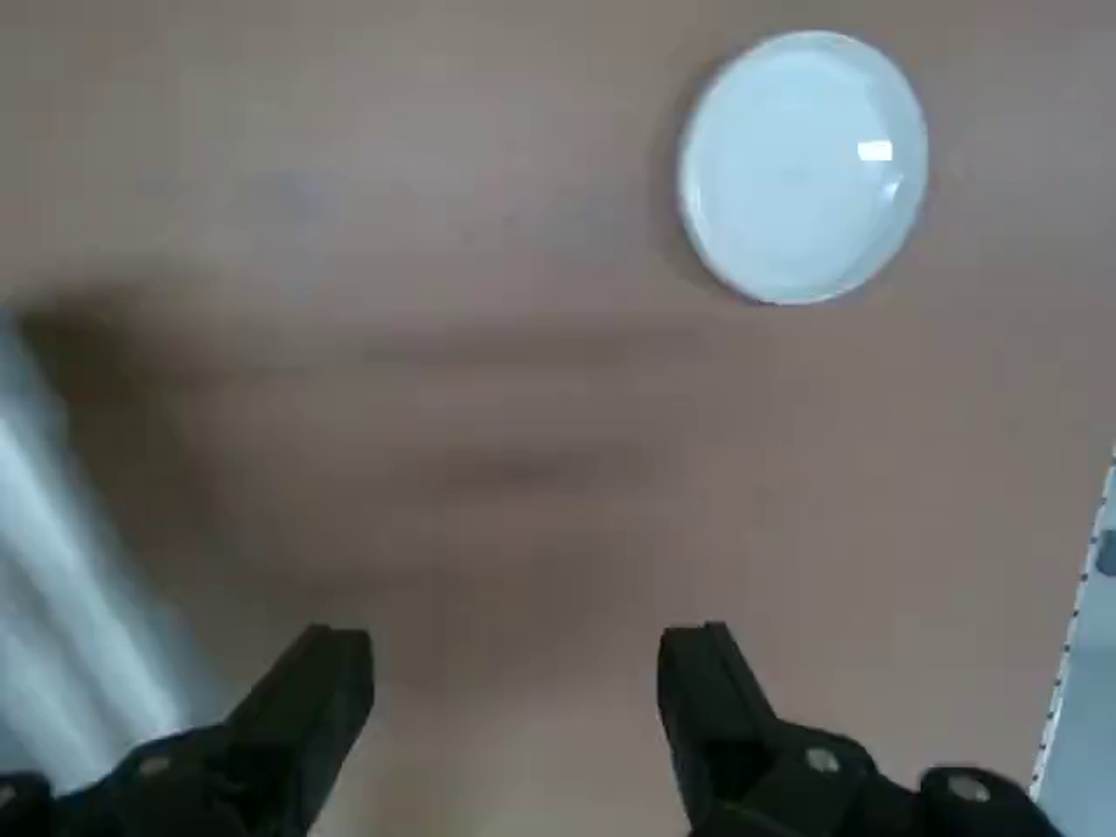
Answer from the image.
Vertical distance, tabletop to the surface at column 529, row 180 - 0 mm
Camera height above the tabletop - 502 mm
